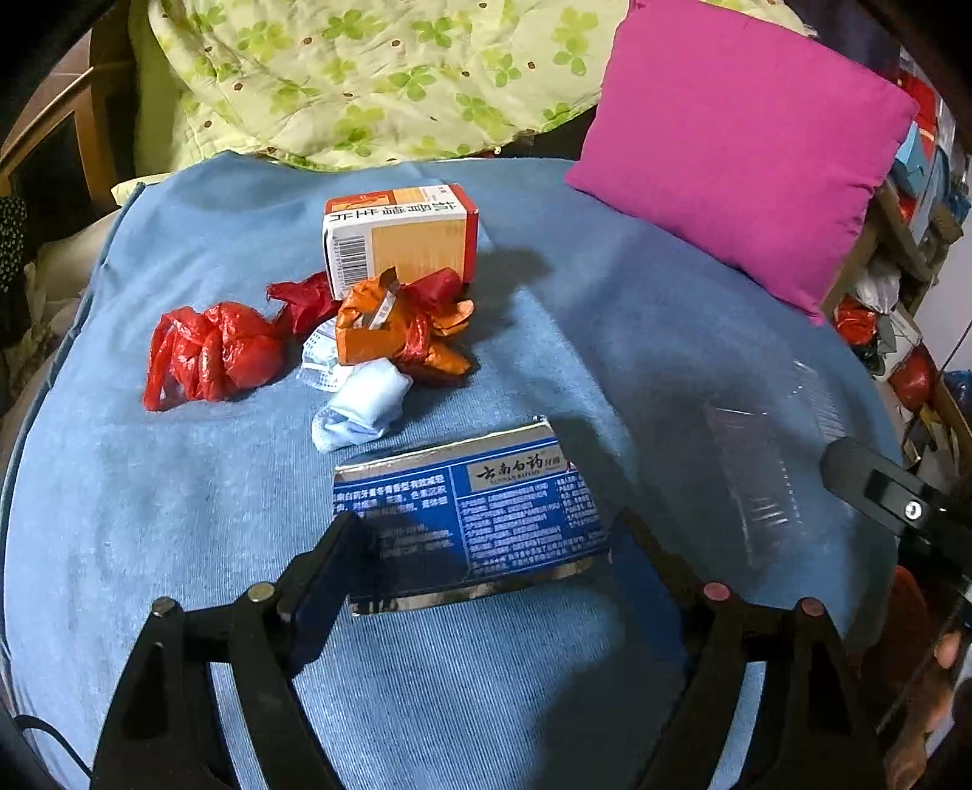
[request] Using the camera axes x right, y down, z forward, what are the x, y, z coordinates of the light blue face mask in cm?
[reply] (-5.3, -0.4, 15.0)
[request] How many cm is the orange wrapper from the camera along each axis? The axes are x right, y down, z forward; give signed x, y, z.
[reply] (-4.2, -4.2, 16.9)
